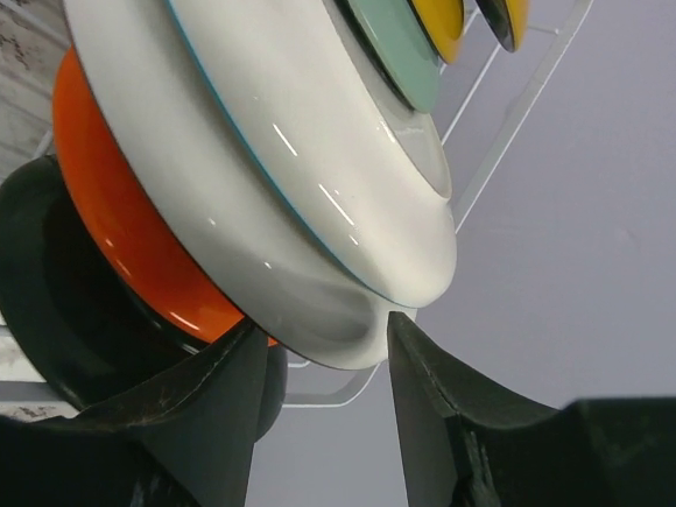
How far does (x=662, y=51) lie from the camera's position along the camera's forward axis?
318mm

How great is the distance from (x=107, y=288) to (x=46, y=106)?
4.09 inches

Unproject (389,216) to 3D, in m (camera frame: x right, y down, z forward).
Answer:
(0.016, -0.011, 0.138)

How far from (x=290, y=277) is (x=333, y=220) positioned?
1.9cm

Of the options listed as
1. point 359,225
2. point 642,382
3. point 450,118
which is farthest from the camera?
point 450,118

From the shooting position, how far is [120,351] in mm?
150

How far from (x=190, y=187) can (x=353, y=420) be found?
0.961 feet

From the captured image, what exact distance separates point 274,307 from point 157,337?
0.06 meters

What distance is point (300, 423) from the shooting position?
37.3 cm

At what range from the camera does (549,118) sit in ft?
1.14

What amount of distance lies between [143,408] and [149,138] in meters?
0.06

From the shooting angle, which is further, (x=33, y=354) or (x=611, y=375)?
(x=611, y=375)

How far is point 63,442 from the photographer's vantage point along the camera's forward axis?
0.04 metres

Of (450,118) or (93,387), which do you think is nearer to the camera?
(93,387)

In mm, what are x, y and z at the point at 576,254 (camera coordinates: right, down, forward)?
(165, 1, 313)

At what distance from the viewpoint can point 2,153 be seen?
0.653 feet

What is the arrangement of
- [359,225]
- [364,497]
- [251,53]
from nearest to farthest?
[251,53]
[359,225]
[364,497]

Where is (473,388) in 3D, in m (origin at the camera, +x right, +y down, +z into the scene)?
(0.025, 0.024, 0.082)

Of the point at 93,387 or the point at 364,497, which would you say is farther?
the point at 364,497

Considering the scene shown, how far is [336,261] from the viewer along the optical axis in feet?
0.43

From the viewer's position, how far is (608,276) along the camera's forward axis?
29.9 cm

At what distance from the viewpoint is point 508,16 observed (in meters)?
0.19

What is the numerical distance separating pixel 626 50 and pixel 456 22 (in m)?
0.21
